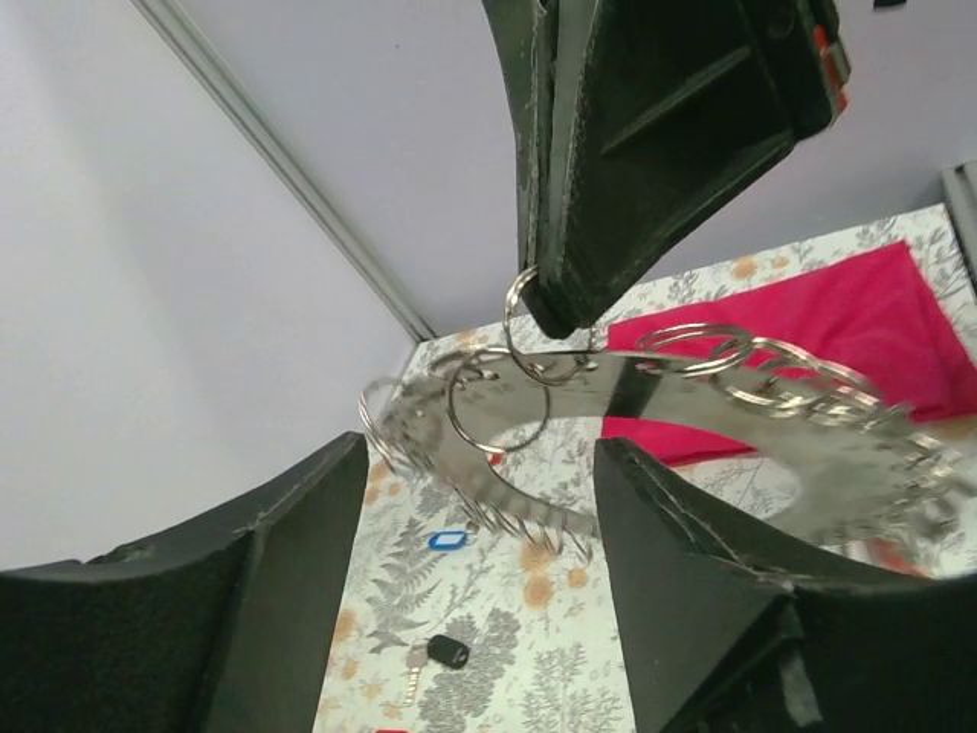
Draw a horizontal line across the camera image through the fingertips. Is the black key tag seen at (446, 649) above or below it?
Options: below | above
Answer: below
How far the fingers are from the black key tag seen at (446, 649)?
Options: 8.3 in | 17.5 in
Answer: 17.5 in
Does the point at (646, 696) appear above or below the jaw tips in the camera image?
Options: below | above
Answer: below
